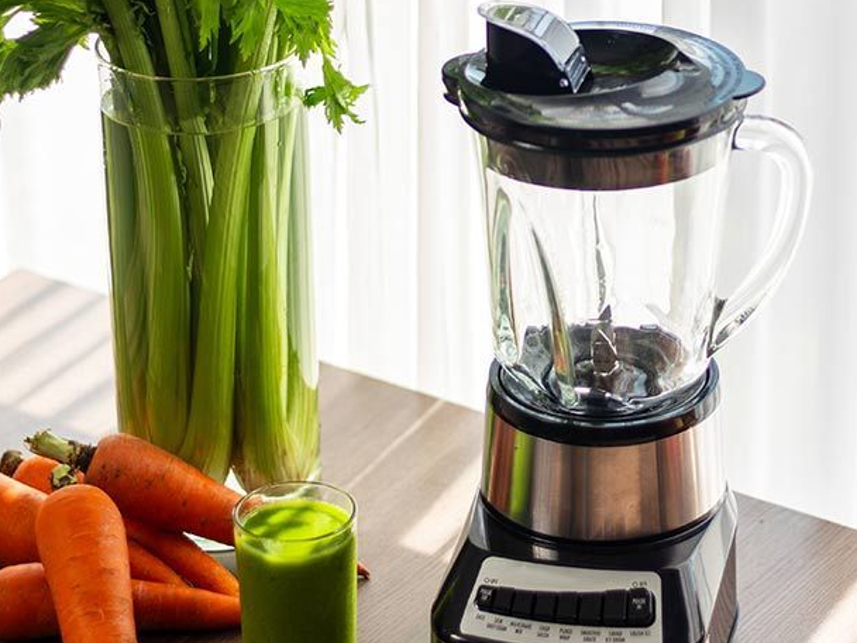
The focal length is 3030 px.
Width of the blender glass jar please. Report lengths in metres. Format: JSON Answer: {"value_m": 0.17}
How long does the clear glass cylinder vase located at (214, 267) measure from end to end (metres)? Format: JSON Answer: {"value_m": 0.22}
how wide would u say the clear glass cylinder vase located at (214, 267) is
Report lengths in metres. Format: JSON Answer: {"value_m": 0.11}
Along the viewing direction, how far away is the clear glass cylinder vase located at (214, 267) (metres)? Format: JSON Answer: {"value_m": 1.61}
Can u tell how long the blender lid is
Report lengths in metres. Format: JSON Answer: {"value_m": 0.15}
